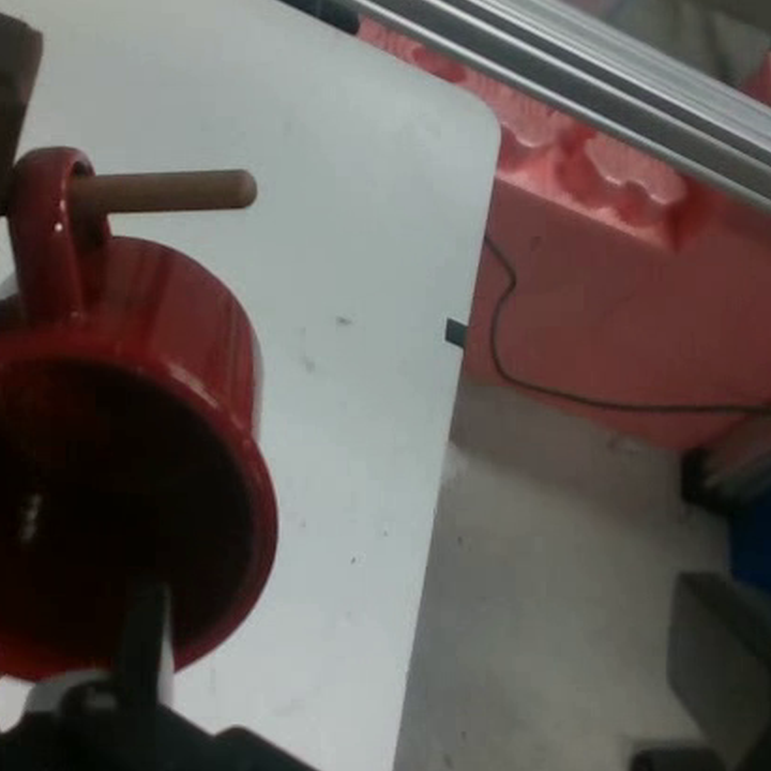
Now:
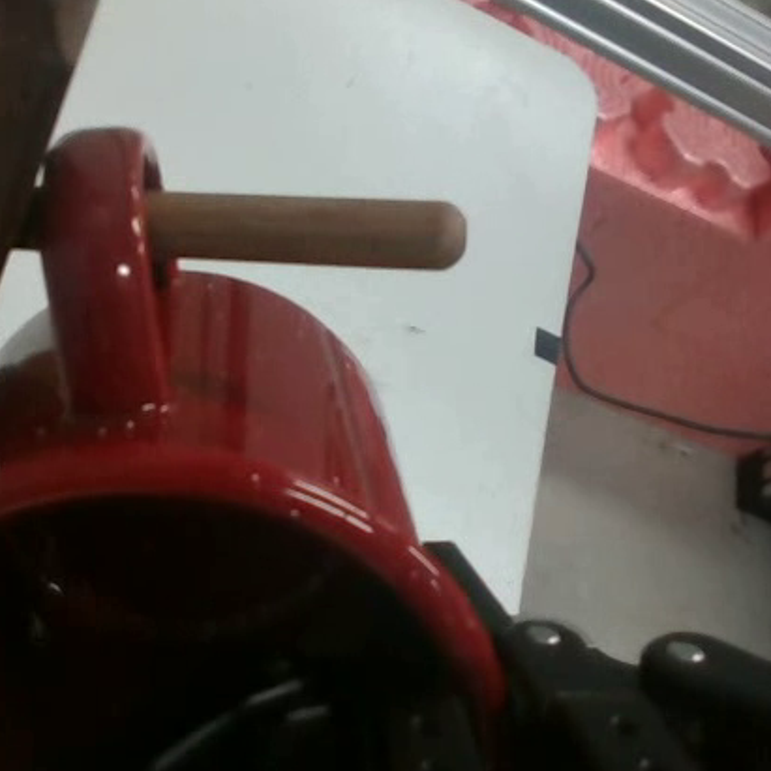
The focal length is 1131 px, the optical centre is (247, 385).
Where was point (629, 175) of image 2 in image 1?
[559, 196]
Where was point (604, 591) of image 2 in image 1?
[559, 578]
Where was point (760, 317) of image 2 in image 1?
[687, 321]
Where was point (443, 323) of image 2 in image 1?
[367, 317]
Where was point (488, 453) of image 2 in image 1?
[405, 421]
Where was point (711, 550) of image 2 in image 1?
[658, 539]
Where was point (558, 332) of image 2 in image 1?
[465, 322]
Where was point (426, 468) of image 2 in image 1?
[353, 433]
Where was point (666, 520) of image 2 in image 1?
[616, 512]
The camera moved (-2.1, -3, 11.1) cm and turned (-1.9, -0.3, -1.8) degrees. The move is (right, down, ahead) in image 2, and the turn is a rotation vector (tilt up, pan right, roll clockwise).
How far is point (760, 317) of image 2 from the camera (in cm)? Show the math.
In image 1: (687, 321)
Lens distortion: small
Without the rotation = (687, 321) rotated by (1.9, 0.3, 1.8) degrees = (697, 297)
Disparity in x = 697 − 760 = -63 px
Pixels from centre = 697 − 247 = 450 px
Depth = (focal length × move right − pixels from centre × move ahead) / disparity = (1131 × (-2.1) − 450 × 11.1) / (-63) = (-2375.1 − 4995) / (-63) = -7370.1 / (-63) = 117.0 cm
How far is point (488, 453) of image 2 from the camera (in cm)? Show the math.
In image 1: (405, 421)
Lens distortion: small
Without the rotation = (405, 421) rotated by (1.9, 0.3, 1.8) degrees = (410, 389)
Disparity in x = 410 − 488 = -78 px
Pixels from centre = 410 − 247 = 163 px
Depth = (focal length × move right − pixels from centre × move ahead) / disparity = (1131 × (-2.1) − 163 × 11.1) / (-78) = (-2375.1 − 1809.3) / (-78) = -4184.4 / (-78) = 53.6 cm
